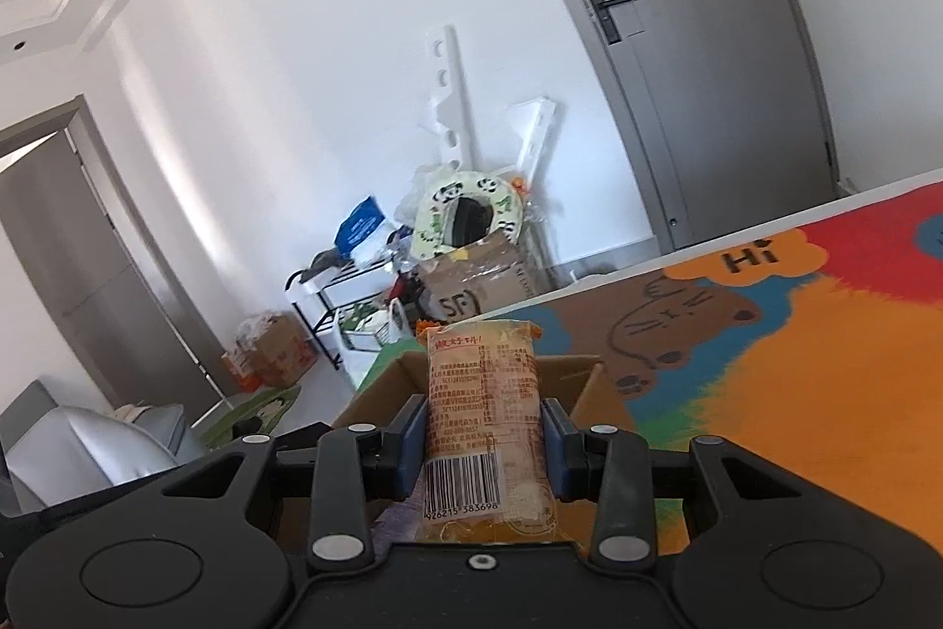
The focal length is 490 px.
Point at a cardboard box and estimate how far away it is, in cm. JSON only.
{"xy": [488, 274], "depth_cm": 173.8}
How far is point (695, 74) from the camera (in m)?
1.546
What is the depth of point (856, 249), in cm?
34.6
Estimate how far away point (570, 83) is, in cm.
166.1
